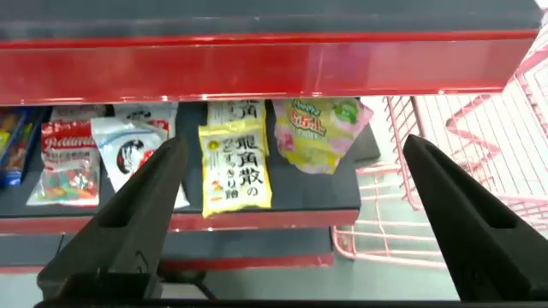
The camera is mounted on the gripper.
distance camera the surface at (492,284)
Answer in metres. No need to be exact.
About 0.07 m
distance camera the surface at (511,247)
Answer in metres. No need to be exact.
About 0.07 m
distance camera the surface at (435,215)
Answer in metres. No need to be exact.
About 0.10 m
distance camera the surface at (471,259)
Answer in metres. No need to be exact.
About 0.08 m
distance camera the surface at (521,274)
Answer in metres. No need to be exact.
About 0.06 m
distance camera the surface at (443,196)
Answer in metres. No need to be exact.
About 0.09 m
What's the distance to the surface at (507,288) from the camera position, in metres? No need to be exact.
About 0.07 m
